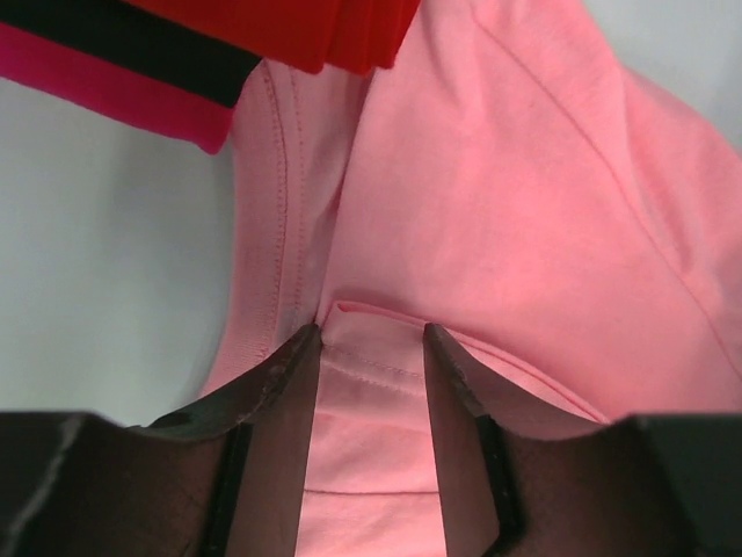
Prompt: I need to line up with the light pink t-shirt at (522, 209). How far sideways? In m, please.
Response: Right 0.053 meters.

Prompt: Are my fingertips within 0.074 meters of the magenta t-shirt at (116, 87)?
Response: No.

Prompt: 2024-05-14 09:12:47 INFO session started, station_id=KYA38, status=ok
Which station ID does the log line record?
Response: The log line records station ID KYA38.

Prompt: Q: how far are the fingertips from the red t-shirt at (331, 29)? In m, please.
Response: 0.096 meters.

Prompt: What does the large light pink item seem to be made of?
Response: It seems to be made of soft, stitched fabric.

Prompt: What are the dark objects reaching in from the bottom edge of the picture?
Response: They are the two fingers of a gripper.

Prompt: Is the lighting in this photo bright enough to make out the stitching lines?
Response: Yes, the light is even enough that the stitching lines can be seen.

